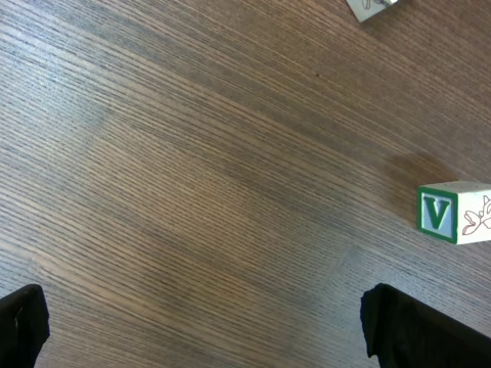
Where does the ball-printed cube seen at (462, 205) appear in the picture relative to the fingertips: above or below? Above.
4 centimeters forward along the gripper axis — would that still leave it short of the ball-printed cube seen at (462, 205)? Yes.
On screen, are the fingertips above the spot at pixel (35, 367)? Yes.
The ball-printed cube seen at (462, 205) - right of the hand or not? Yes.
